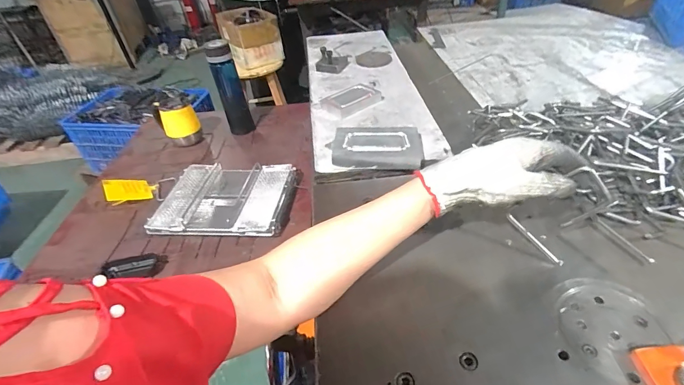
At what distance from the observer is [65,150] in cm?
229.0

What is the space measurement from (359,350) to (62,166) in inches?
97.75

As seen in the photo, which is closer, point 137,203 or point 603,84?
point 603,84

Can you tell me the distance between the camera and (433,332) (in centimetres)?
36.5

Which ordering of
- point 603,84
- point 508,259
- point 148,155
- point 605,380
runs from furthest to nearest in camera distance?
point 148,155
point 603,84
point 508,259
point 605,380

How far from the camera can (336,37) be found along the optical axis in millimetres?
1097

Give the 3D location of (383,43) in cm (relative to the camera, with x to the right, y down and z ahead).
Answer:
(12.1, -43.3, 103.0)

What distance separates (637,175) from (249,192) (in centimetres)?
78.2

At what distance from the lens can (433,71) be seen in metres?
0.891

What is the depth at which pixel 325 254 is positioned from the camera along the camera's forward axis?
1.289 ft

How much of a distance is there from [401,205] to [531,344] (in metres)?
0.187

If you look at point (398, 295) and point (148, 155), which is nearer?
point (398, 295)

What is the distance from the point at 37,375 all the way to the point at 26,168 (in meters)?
2.709

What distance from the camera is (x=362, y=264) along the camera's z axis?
0.392 m

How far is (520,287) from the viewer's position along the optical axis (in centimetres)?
39.4

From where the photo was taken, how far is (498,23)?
107.7 cm

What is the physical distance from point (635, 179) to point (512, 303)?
29.1 centimetres

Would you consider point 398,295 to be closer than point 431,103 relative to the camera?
Yes

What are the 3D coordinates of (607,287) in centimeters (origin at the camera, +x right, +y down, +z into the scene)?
(29.2, 10.4, 37.9)

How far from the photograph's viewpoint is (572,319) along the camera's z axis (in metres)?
0.359

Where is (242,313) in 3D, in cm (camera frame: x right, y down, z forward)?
(-8.8, 10.8, 32.6)

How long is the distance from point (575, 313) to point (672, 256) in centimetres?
15.9

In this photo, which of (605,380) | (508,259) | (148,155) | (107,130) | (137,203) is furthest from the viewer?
(107,130)
